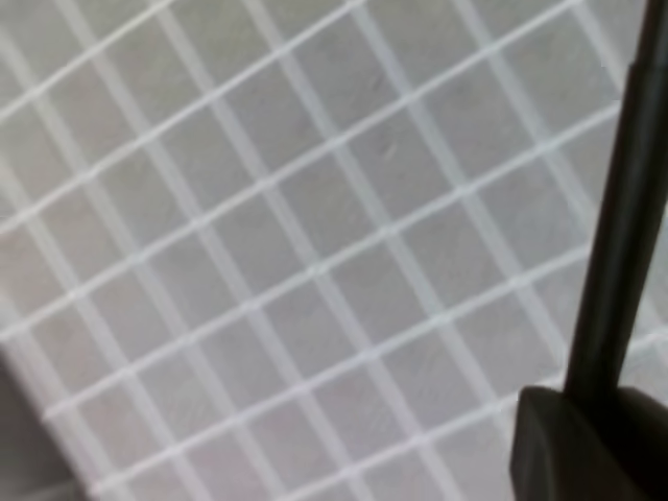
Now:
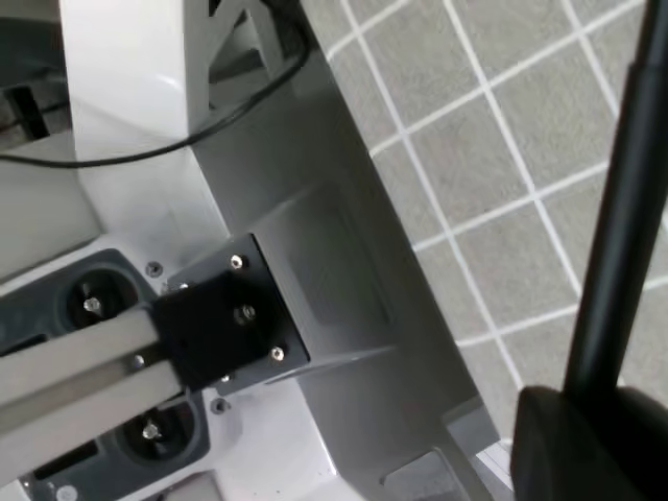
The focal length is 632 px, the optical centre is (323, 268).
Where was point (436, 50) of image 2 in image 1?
[44, 267]
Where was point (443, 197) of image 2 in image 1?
[68, 385]
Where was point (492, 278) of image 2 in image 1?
[117, 449]
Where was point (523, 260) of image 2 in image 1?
[138, 432]
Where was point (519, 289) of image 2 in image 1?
[139, 456]
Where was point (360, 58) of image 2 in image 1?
out of view
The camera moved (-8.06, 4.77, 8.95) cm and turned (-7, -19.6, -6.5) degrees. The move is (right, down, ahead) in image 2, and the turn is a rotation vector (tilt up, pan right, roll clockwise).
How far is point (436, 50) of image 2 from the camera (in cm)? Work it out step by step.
Same point in image 1: (44, 267)
Lens distortion: small
Without the rotation = (44, 267) rotated by (7, 19.6, 6.5) degrees = (281, 174)
Disparity in x = 281 − 436 = -155 px
Pixels from centre = 281 − 323 = -42 px
Depth = (focal length × move right − pixels from centre × move ahead) / disparity = (632 × (-8.06) − (-42) × 8.95) / (-155) = (-5093.92 − (-375.9)) / (-155) = -4718.02 / (-155) = 30.4 cm
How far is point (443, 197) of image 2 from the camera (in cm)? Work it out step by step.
Same point in image 1: (68, 385)
Lens distortion: small
Without the rotation = (68, 385) rotated by (7, 19.6, 6.5) degrees = (292, 285)
Disparity in x = 292 − 443 = -151 px
Pixels from centre = 292 − 323 = -31 px
Depth = (focal length × move right − pixels from centre × move ahead) / disparity = (632 × (-8.06) − (-31) × 8.95) / (-151) = (-5093.92 − (-277.45)) / (-151) = -4816.47 / (-151) = 31.9 cm
